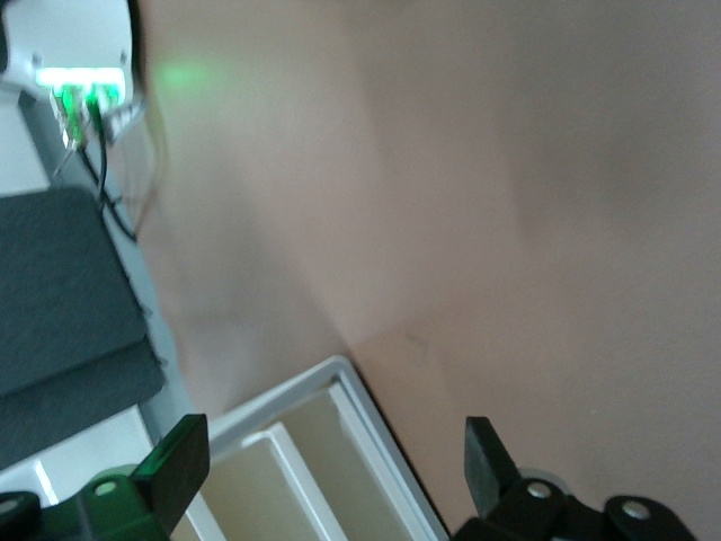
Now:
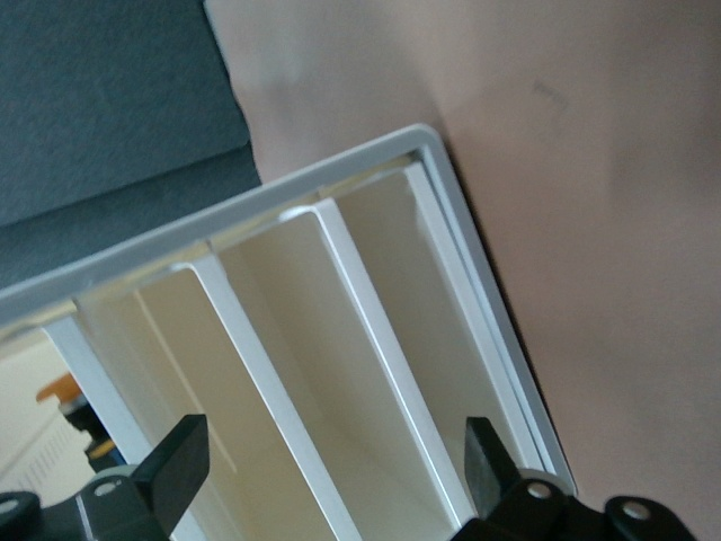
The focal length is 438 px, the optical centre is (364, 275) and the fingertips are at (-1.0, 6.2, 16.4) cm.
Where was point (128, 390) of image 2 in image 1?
out of view
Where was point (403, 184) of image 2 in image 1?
[328, 399]
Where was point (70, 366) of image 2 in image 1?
out of view
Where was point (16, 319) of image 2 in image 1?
out of view
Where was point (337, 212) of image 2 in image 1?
[285, 432]
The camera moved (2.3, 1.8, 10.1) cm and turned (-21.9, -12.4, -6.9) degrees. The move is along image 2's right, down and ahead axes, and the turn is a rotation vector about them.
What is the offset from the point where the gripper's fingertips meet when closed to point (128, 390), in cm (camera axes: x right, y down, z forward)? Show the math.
In image 1: out of view, so can't triangulate
Depth: about 21.4 cm
Right of the camera = (x - centre x) * depth / focal length = (128 - 364) * 21.4 / 438 = -11.5 cm
Down from the camera = (y - centre y) * depth / focal length = (390 - 275) * 21.4 / 438 = 5.6 cm
From the fingertips = (right, down, depth) - fingertips = (-11.5, 5.6, 21.4) - (-1.0, 6.2, 16.4) = (-10.5, -0.6, 5.0) cm
Between the fingers? no
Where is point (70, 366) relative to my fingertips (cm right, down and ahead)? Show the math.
In image 1: out of view, so can't triangulate
Depth: about 18.8 cm
Right of the camera: about -12.8 cm
Down from the camera: about 4.0 cm
From the fingertips = (right, down, depth) - fingertips = (-12.8, 4.0, 18.8) - (-1.0, 6.2, 16.4) = (-11.8, -2.2, 2.4) cm
Between the fingers? no
